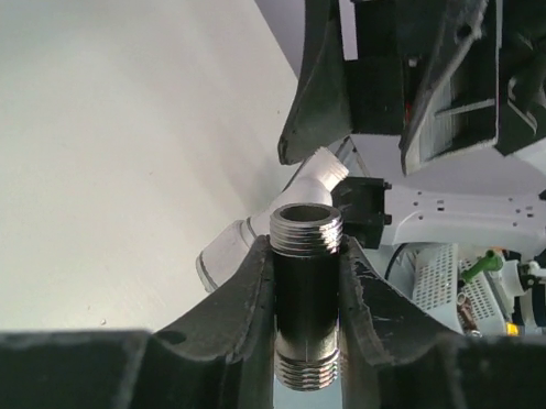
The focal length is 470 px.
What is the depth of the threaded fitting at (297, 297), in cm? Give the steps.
True size ≈ 1.2 cm
Edges: (275, 297), (338, 297)
Apparent size = 338 - 275 = 63 px
Depth = focal length × true size / apparent size = 470 × 1.2 / 63 = 9.0 cm
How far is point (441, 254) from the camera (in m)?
0.960
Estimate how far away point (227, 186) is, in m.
0.576
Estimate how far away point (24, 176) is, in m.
0.374
